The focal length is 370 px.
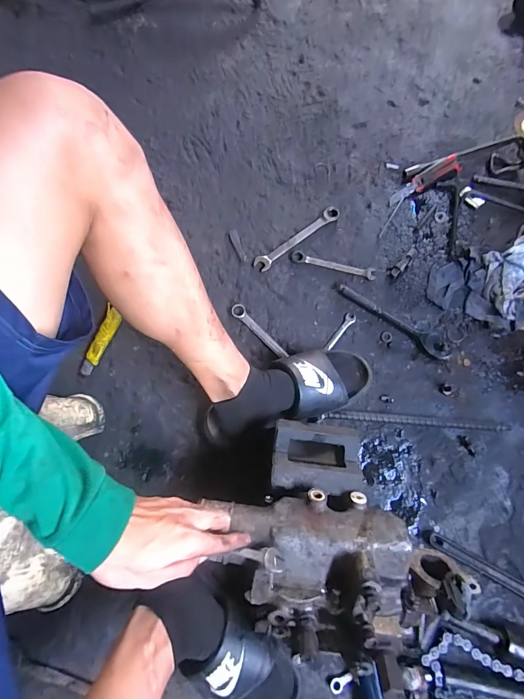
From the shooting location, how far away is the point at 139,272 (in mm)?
422

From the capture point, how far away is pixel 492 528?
0.622 meters

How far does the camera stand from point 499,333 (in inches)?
28.02

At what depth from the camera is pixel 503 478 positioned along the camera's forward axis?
2.093ft

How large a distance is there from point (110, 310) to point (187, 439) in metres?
0.293

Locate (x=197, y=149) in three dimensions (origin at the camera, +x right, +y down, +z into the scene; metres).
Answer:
(-0.169, -0.521, 0.950)

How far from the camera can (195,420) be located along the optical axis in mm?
679

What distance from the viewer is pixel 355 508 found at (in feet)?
1.504

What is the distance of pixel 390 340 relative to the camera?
0.714 m

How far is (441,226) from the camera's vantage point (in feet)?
2.577

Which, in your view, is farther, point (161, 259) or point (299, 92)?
point (299, 92)

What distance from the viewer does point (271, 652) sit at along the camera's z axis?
0.513 meters

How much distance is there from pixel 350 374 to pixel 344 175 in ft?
1.547

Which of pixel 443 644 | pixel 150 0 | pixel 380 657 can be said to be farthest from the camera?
pixel 150 0

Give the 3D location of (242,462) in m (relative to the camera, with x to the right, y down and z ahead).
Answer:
(-0.035, 0.199, 0.646)

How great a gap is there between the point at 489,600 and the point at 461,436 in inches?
10.09

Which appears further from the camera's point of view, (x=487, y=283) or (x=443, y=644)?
(x=487, y=283)

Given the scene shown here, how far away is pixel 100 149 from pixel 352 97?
2.615ft

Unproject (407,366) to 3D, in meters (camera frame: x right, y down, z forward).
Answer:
(0.278, 0.033, 0.702)

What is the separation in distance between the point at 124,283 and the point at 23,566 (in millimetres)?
417

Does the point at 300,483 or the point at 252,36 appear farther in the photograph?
the point at 252,36

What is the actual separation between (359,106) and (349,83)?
8.4cm

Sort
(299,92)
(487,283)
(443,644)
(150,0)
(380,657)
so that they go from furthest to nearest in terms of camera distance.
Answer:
(150,0)
(299,92)
(487,283)
(443,644)
(380,657)
